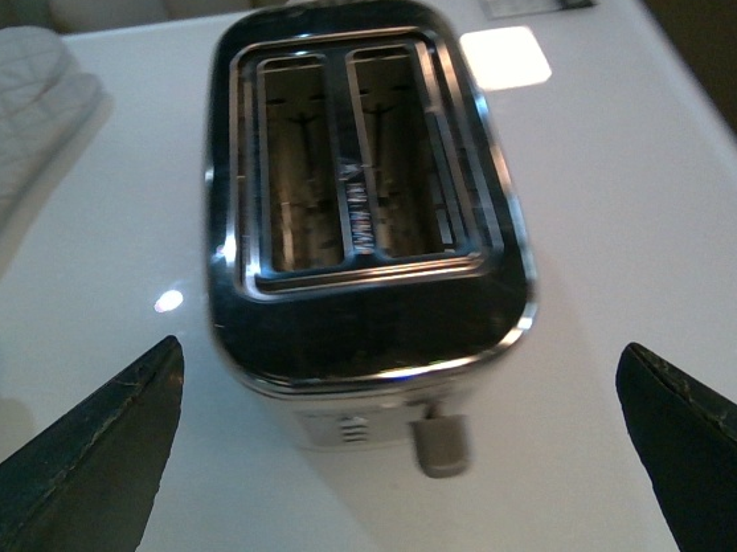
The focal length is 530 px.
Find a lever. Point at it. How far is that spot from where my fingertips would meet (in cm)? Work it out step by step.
Where the fingertips would meet: at (397, 358), depth ~ 10.0 cm
Lever: at (438, 445), depth ~ 24.9 cm
Ahead = object depth - fingertip depth = 24.9 - 10.0 = 14.9 cm
Right of the fingertips ~ 3.1 cm
Down from the fingertips ~ 7.5 cm
Distance = sqrt(ahead**2 + right**2 + down**2) = sqrt(14.9**2 + 3.1**2 + 7.5**2) = 17.0 cm
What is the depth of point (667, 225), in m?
0.479
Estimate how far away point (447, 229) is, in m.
0.264
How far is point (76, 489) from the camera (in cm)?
6.7
